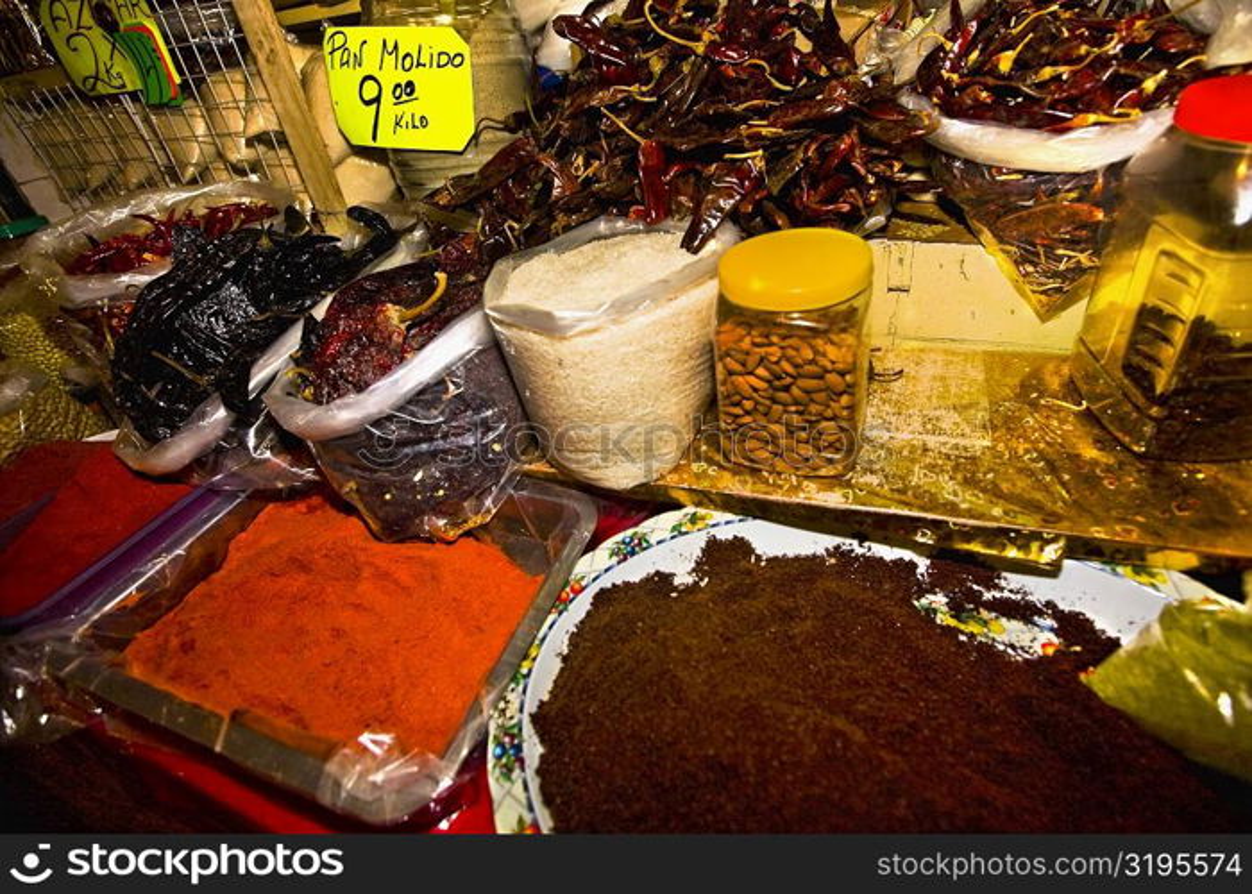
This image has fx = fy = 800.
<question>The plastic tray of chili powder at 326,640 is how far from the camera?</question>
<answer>49.4 centimeters</answer>
